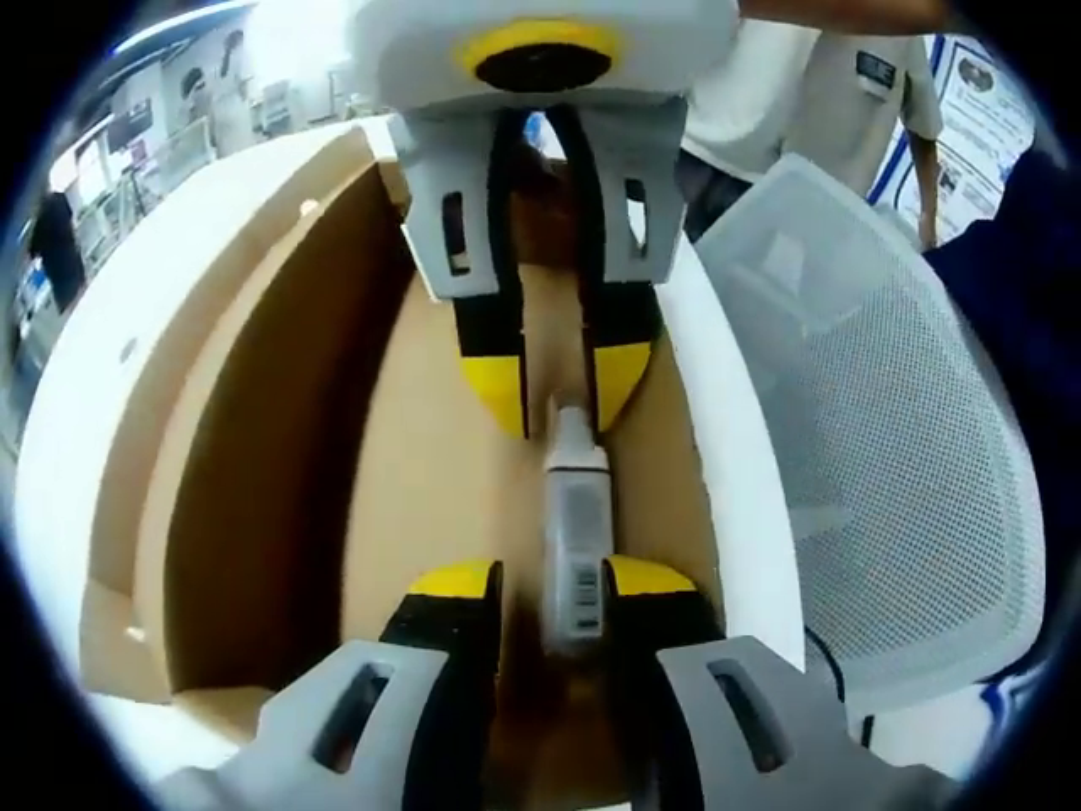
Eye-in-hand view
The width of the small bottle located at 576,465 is 25 mm.
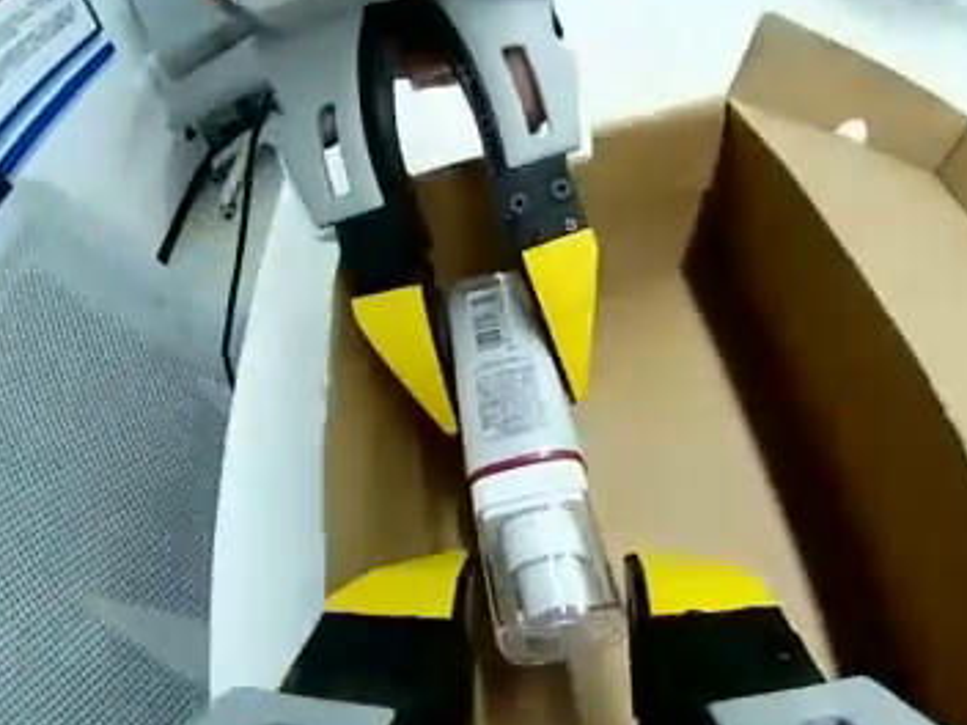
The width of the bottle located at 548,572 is 27 mm.
